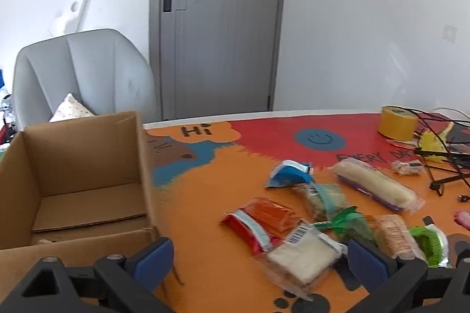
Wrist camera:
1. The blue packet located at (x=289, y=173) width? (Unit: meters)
0.034 meters
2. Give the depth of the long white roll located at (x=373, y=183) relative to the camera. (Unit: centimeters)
37.1 centimeters
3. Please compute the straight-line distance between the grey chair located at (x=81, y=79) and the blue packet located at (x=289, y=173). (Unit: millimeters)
774 millimeters
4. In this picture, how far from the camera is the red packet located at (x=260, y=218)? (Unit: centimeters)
30.9 centimeters
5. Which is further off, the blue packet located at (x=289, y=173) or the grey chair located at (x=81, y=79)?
The grey chair
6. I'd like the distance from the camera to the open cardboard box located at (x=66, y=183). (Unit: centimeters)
31.4 centimeters
